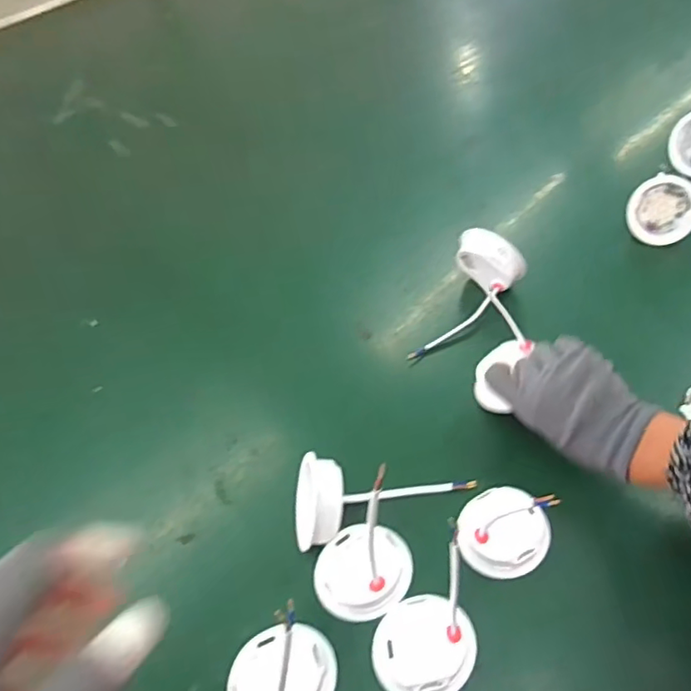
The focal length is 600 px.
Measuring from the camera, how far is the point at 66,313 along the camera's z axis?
0.723m

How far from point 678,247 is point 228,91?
0.649 meters

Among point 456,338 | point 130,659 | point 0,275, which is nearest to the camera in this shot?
point 130,659

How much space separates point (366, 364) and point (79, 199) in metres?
0.424

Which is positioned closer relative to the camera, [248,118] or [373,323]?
[373,323]

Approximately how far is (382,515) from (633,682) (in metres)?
0.223

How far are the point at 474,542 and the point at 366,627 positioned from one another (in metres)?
0.102

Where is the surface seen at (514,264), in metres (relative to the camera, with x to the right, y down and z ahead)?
(0.170, -0.078, 0.579)

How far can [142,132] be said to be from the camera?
898 millimetres

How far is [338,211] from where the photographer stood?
2.608 feet

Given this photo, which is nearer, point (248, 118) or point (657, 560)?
point (657, 560)

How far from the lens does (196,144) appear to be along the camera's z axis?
2.888 feet

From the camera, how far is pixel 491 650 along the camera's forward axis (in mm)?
402

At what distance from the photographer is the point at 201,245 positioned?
0.794 m

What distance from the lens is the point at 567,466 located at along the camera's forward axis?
47.0cm

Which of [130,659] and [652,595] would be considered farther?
[652,595]

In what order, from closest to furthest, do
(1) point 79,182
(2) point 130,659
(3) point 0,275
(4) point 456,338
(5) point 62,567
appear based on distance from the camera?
1. (2) point 130,659
2. (5) point 62,567
3. (4) point 456,338
4. (3) point 0,275
5. (1) point 79,182

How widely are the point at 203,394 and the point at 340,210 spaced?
297 millimetres

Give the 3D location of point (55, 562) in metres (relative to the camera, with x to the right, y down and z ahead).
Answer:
(-0.111, 0.088, 0.258)

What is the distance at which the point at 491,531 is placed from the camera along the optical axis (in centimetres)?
43.7

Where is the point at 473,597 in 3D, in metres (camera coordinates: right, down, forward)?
(0.098, 0.191, 0.425)

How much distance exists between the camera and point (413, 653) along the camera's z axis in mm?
396

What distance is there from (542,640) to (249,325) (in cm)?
45.8
